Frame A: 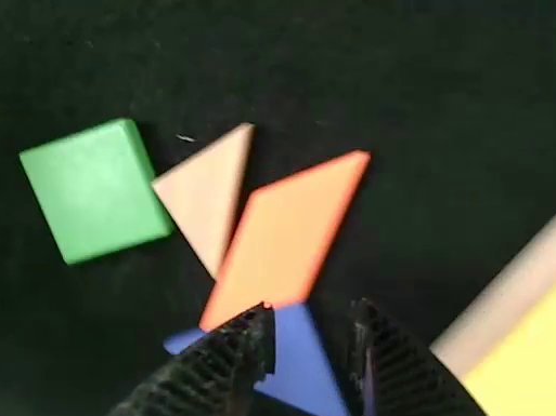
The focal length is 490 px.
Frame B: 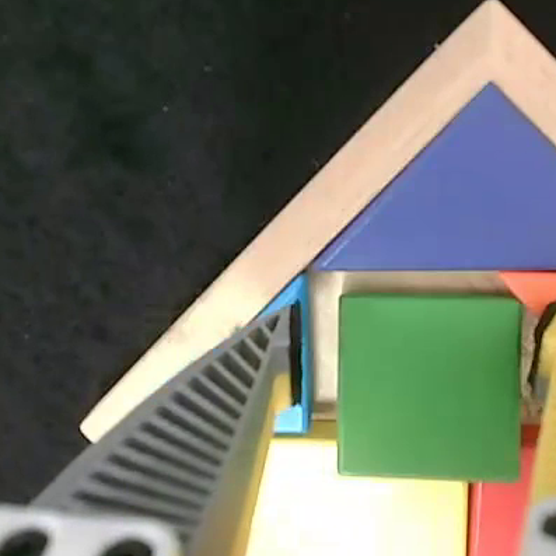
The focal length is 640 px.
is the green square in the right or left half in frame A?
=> left
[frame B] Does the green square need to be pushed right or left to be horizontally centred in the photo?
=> left
